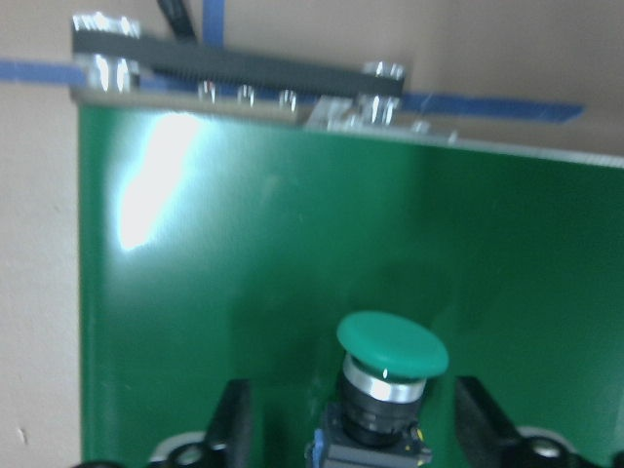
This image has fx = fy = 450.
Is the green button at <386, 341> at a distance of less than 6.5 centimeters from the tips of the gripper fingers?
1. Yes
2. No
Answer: 1.
